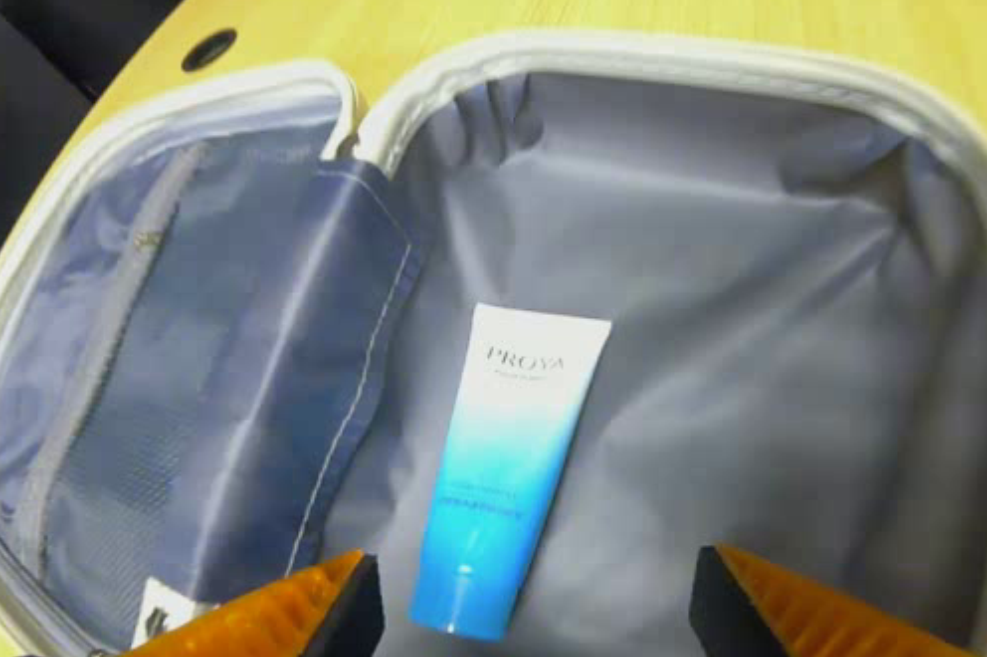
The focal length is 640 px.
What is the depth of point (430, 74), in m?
0.22
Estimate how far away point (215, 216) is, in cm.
24.7
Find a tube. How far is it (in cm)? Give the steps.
Pixel: (534, 349)
Endpoints: (443, 457), (555, 482)
Size in pixels = √((555 - 443)² + (482 - 457)²) = 115 px
Actual size ≈ 3.6 cm
Depth = focal length · actual size / size in pixels = 640 · 3.6 / 115 = 20.0 cm
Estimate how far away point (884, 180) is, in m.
0.20
